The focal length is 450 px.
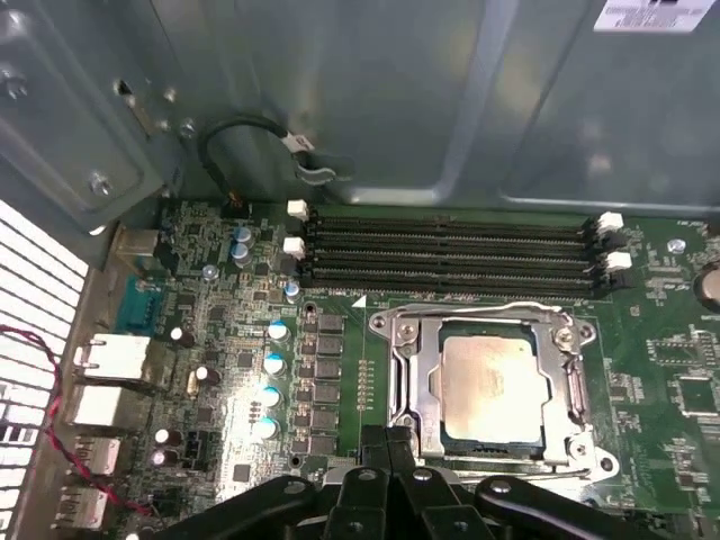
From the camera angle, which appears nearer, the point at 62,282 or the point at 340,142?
the point at 62,282

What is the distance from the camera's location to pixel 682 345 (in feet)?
0.656

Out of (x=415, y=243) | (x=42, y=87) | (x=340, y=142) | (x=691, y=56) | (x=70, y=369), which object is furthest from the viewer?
(x=415, y=243)

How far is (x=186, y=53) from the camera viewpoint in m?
0.152

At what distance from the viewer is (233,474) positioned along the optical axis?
180 mm

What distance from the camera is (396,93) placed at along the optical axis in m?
0.167

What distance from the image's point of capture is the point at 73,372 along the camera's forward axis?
0.166 metres

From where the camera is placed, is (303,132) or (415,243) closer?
(303,132)

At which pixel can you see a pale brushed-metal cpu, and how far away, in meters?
(491,386), 0.185 meters

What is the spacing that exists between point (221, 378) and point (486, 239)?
140 millimetres

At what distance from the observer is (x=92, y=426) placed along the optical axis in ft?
0.537

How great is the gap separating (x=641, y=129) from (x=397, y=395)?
0.474 ft

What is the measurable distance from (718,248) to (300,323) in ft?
0.684

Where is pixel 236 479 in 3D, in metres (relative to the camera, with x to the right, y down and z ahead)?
(-0.048, 0.082, 0.178)

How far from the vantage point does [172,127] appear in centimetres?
17.8

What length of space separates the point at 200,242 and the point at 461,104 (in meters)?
0.138

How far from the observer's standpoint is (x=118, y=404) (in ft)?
0.543

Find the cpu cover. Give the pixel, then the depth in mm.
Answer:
(413,384), 188 mm

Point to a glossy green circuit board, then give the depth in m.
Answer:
[665, 336], 0.201 m

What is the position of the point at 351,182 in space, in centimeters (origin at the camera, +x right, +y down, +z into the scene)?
(-0.3, -4.6, 22.2)
